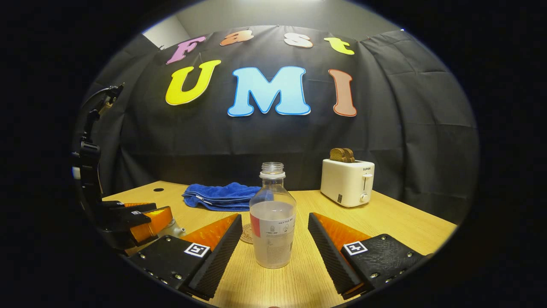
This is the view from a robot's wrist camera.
The spot at pixel (294, 133) lies at roughly 20.2 in from the camera.
Comparing the spot at pixel (243, 153) with the spot at pixel (341, 226), the nearer to the camera is the spot at pixel (341, 226).
Along the camera's viewing axis, the spot at pixel (323, 183) is 18.8 in out.
Straight-line distance, the spot at pixel (225, 133) to the spot at pixel (243, 153): 4.7 in.
